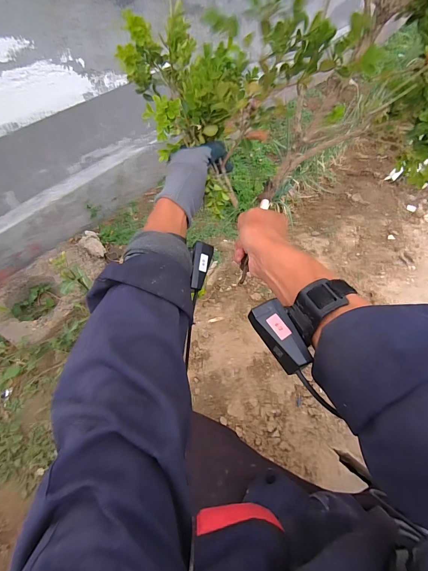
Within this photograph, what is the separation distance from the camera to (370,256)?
120.8 cm

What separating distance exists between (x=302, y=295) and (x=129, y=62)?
1.149 feet

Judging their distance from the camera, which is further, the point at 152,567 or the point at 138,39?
the point at 138,39

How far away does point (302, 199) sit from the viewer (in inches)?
55.21

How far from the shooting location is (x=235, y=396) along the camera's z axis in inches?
33.39

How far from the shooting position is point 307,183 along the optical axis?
1.44m

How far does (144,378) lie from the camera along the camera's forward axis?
26.5 cm

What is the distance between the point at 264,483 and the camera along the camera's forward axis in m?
0.50

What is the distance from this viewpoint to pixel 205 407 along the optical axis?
2.616ft

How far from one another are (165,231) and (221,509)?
293 millimetres

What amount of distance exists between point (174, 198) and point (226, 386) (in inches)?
24.41

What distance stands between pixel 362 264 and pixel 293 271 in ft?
3.33

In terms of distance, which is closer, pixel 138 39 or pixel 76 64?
pixel 138 39

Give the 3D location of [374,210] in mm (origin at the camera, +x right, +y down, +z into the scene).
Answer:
(717, -337, 1325)

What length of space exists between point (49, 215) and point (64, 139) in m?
0.26

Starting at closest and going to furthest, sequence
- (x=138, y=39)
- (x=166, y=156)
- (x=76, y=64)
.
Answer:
(x=138, y=39), (x=166, y=156), (x=76, y=64)

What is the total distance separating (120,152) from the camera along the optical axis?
3.789 ft

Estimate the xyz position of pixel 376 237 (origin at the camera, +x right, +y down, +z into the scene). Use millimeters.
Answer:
(684, -206, 1252)

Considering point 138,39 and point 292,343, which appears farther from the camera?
point 138,39

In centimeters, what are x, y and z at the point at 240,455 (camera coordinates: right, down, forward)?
(4.8, 31.2, 55.9)

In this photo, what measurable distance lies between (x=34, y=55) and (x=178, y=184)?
2.496 feet

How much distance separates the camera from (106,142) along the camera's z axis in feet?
3.57

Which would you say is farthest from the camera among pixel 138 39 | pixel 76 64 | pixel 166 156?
pixel 76 64
